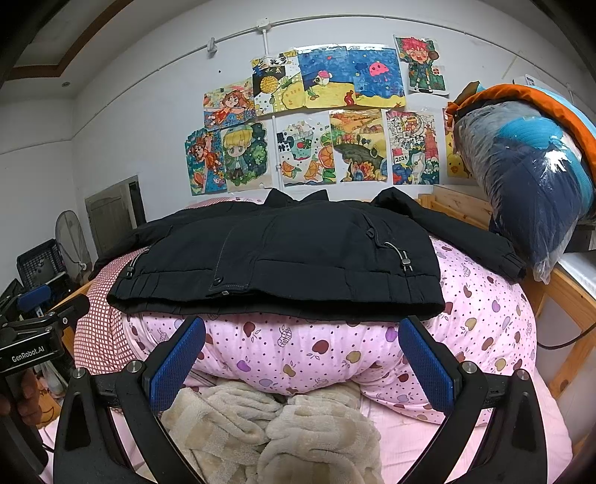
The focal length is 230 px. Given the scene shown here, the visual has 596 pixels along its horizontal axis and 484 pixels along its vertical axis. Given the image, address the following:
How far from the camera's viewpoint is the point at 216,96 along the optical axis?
3.214 feet

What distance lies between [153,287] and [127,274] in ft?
0.244

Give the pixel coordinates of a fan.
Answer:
(71,238)

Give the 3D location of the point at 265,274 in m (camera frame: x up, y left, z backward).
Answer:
(-0.023, 0.034, -0.232)

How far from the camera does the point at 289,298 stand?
0.703ft

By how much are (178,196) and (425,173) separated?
1370mm

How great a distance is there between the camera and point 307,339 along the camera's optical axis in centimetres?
23.2

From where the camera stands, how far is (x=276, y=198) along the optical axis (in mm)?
764

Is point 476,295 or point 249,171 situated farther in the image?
point 249,171

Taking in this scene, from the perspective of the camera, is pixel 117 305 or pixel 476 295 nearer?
pixel 476 295

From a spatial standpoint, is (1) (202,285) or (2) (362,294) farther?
(1) (202,285)

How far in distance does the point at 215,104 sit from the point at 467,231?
1262 millimetres

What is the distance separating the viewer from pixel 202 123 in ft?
3.429

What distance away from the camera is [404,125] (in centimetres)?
88.4

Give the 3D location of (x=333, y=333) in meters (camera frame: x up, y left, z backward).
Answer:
(-0.084, -0.036, -0.226)

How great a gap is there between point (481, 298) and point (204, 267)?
0.349m

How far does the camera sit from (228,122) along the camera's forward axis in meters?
1.022

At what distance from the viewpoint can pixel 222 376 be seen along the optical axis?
0.282 metres
